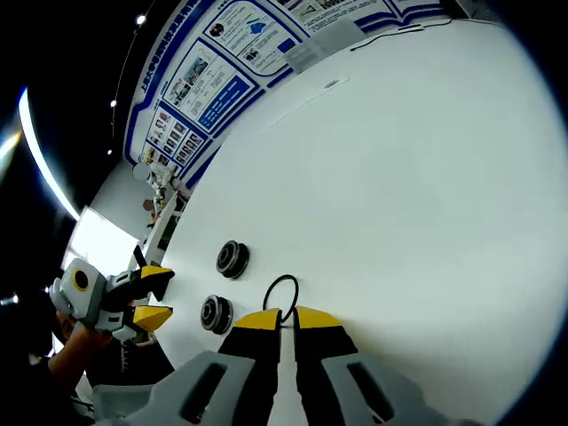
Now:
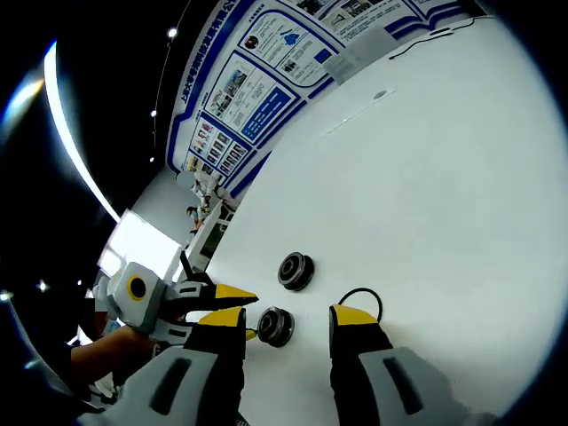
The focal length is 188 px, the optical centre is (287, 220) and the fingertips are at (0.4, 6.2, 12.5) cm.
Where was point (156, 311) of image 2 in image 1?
[99, 302]
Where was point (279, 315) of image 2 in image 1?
[216, 302]
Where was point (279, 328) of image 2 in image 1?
[217, 316]
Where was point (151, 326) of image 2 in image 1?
[95, 316]
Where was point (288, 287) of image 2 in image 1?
[225, 274]
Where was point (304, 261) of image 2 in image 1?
[239, 249]
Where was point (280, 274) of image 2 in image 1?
[217, 263]
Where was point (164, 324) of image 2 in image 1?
[105, 313]
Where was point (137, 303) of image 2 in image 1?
[82, 295]
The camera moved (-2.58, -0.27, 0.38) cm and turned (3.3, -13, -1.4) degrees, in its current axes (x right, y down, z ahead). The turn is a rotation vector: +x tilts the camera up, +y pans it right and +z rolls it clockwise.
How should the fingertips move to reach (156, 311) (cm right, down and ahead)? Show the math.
Match in image 1: (99, 302)
Lens distortion: too large to triangulate
Estimated depth ≈ 15.5 cm
Right of the camera ≈ -14.7 cm
Down from the camera ≈ 10.2 cm
From the fingertips = (right, down, depth) − fingertips = (-14.7, 10.2, 15.5) − (0.4, 6.2, 12.5) = (-15.1, 4.0, 3.0) cm
Between the fingers? no
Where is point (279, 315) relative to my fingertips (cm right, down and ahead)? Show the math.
Match in image 1: (216, 302)
Lens distortion: too large to triangulate
Estimated depth ≈ 16.9 cm
Right of the camera ≈ -0.8 cm
Down from the camera ≈ 9.4 cm
From the fingertips = (right, down, depth) − fingertips = (-0.8, 9.4, 16.9) − (0.4, 6.2, 12.5) = (-1.2, 3.2, 4.4) cm
Between the fingers? no
